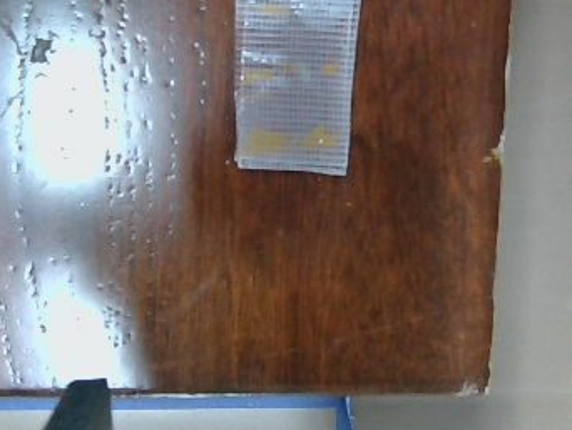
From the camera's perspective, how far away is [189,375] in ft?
0.79

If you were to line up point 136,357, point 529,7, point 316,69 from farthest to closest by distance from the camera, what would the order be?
point 529,7 → point 136,357 → point 316,69

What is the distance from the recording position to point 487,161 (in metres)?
0.22

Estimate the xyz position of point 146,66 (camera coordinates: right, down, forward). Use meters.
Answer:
(-0.038, -0.041, 0.211)

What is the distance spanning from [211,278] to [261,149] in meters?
0.04

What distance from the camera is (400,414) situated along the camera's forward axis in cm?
46.9

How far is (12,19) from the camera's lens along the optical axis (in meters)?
0.21

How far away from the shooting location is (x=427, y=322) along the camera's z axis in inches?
9.23

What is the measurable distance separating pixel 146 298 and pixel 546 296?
287 millimetres

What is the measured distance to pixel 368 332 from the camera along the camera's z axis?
0.773 ft

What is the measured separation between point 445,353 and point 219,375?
0.07m

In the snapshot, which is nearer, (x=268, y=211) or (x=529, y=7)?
(x=268, y=211)

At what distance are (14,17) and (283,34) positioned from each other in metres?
0.07

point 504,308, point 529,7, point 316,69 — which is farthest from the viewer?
point 504,308

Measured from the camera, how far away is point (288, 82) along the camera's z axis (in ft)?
0.69

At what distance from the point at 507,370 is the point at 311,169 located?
0.955 ft

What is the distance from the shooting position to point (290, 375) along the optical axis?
0.789ft

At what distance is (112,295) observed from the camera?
232mm

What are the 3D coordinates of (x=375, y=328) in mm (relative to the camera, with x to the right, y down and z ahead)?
(26, 33, 235)

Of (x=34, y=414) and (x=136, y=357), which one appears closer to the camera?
(x=136, y=357)

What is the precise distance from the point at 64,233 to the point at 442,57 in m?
0.12

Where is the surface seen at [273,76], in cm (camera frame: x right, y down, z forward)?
(-0.3, -3.8, 21.1)
